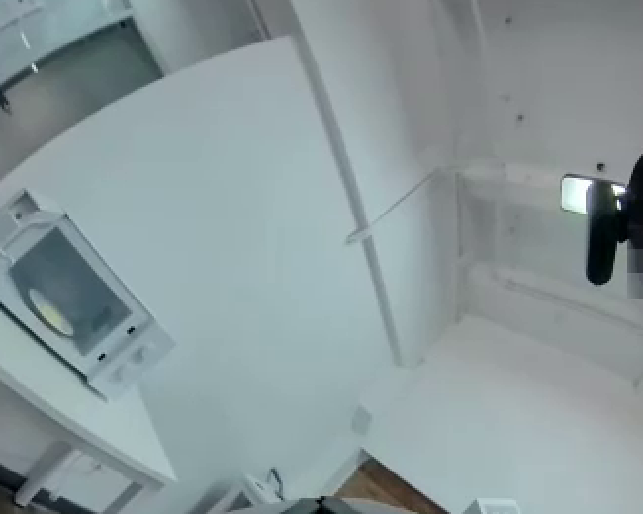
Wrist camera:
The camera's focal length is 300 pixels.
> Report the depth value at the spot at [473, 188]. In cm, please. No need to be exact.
roughly 220 cm
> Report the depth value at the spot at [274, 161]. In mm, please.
roughly 1326 mm
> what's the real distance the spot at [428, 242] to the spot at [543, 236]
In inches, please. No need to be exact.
roughly 35 in
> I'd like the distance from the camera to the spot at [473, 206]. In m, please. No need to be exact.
roughly 2.30 m
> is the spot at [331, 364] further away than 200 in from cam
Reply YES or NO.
NO
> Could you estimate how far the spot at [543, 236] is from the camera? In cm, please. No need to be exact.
roughly 200 cm
